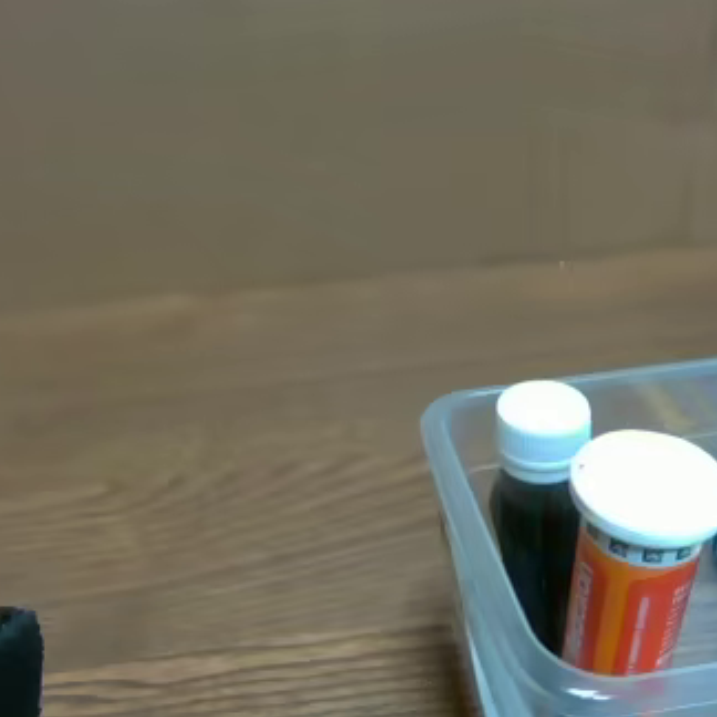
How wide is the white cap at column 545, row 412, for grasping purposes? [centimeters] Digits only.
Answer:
2.8
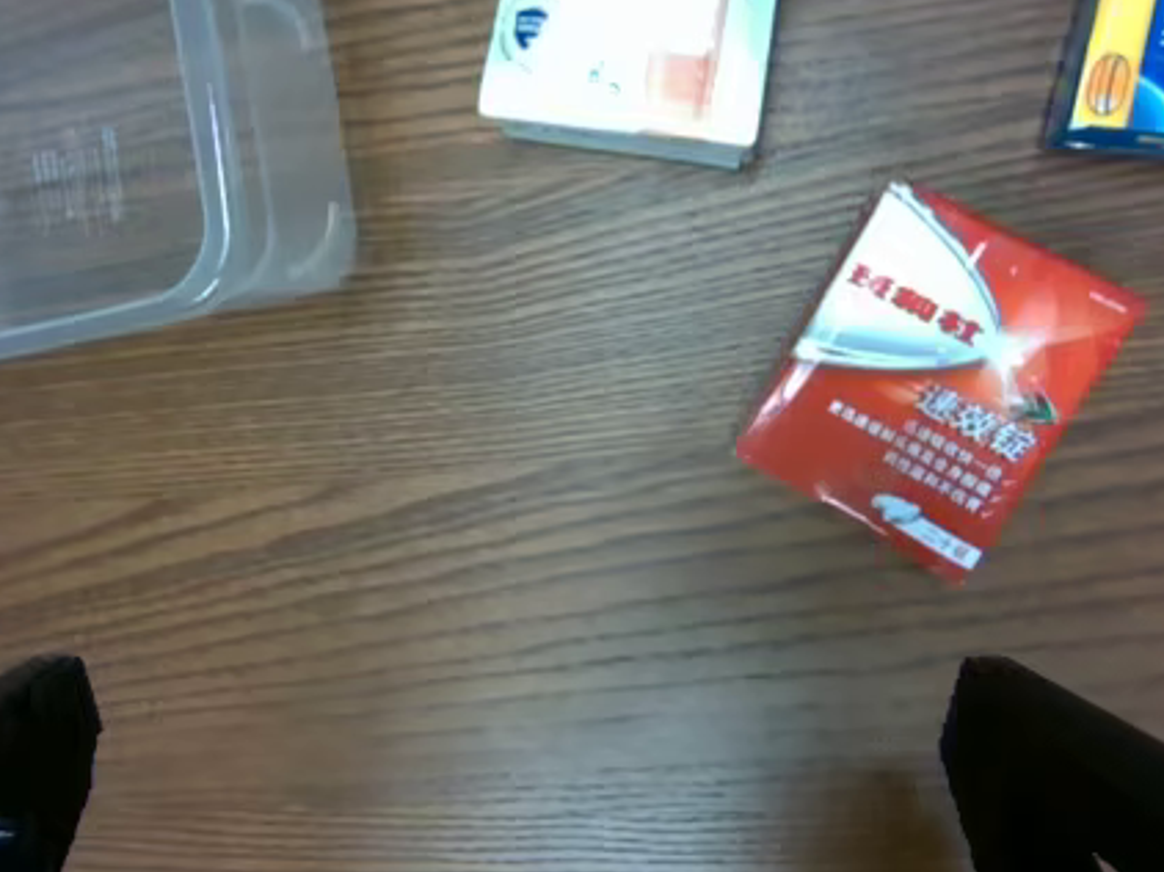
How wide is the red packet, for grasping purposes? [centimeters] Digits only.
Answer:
6.9
